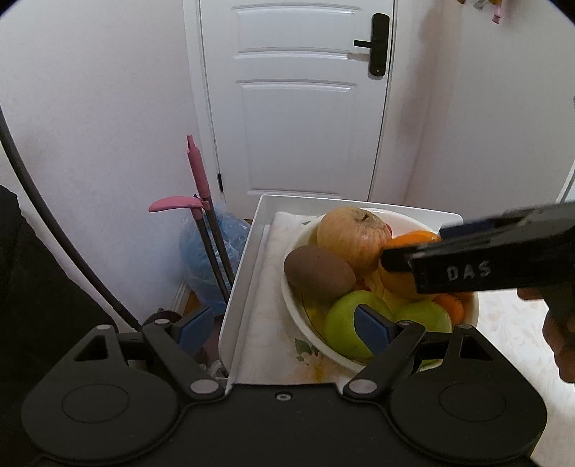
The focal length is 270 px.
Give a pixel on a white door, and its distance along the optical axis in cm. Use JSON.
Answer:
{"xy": [298, 100], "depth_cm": 100.0}

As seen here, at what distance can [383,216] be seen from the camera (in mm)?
302

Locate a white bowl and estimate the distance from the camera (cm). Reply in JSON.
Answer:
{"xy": [301, 316], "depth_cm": 20.9}

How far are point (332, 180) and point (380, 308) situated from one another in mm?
1156

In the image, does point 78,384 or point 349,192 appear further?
point 349,192

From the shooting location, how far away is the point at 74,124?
0.422 m

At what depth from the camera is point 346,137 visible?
109.2cm

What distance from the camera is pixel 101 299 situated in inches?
22.97

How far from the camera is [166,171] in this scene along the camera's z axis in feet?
2.972

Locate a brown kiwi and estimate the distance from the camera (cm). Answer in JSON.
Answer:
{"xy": [317, 275], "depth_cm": 20.7}

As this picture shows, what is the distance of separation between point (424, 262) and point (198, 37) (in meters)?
1.179

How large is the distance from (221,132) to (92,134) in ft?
2.338

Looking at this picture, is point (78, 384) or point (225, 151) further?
point (225, 151)

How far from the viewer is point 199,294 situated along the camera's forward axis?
3.105 ft

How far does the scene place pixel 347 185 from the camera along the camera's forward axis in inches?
50.31

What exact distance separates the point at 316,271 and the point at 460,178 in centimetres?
80.2

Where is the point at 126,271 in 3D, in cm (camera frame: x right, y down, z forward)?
(-47.6, 7.0, 71.0)

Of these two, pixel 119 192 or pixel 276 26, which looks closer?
pixel 119 192

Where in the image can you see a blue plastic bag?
(203, 260)

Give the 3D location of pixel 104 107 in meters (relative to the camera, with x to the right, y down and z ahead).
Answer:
(-0.464, -0.364, 0.504)

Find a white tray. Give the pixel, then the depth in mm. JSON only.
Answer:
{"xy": [247, 259], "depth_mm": 255}

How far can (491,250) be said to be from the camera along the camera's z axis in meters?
0.085

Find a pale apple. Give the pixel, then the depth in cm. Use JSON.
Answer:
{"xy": [354, 234], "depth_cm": 22.6}
